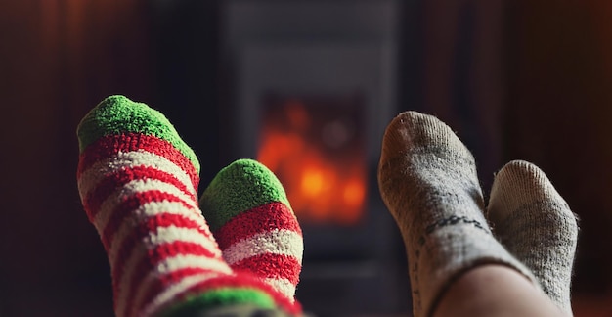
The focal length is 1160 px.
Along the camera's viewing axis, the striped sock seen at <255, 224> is 108 centimeters out.
